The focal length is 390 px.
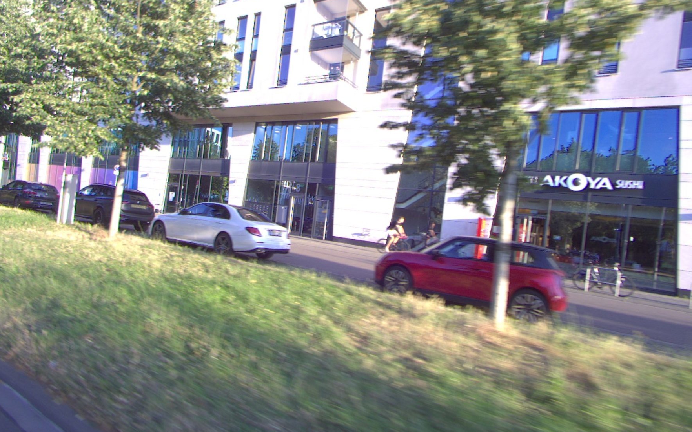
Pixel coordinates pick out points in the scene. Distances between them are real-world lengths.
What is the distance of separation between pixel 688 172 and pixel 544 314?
40.9ft

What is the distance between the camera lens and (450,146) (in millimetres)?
6032

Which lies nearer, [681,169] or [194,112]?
[194,112]

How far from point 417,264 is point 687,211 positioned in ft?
42.5

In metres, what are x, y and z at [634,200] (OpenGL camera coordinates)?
(11.36, 0.58, -15.28)

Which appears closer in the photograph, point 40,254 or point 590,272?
point 40,254

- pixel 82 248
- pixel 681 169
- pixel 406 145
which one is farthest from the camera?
pixel 681 169

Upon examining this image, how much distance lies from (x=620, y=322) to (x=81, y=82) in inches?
545

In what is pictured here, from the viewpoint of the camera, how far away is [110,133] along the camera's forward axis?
10260 mm

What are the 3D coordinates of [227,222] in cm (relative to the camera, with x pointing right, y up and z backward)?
(-326, -17, -1069)

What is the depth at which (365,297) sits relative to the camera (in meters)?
6.81

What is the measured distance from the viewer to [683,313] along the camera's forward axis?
10.8 metres

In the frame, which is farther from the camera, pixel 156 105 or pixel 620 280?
pixel 620 280

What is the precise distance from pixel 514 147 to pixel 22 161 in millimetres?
56772

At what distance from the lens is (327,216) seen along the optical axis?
74.8ft

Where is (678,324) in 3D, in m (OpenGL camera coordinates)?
(7.88, -2.47, -9.11)

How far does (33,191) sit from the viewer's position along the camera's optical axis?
18.0 meters

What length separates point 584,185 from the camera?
16.0 m

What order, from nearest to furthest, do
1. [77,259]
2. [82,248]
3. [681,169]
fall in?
[77,259] → [82,248] → [681,169]

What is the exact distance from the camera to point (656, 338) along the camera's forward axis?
7.39 metres

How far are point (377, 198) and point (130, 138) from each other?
1300 cm

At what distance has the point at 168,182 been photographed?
3096cm

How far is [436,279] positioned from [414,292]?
0.53m
